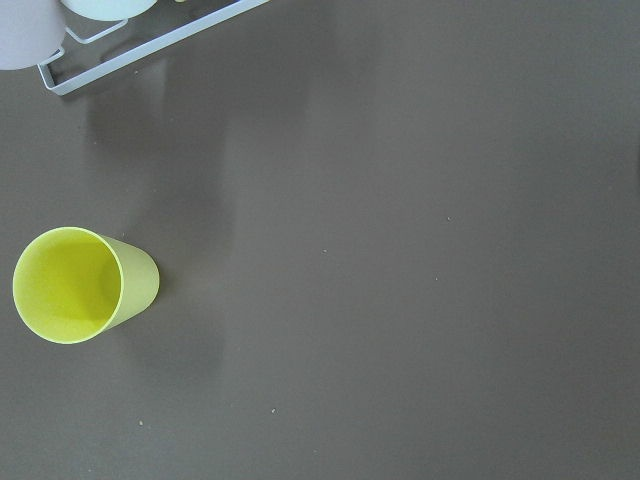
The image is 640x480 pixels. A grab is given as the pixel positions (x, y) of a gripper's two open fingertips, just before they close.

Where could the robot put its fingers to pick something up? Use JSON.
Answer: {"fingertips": [[85, 220], [91, 348]]}

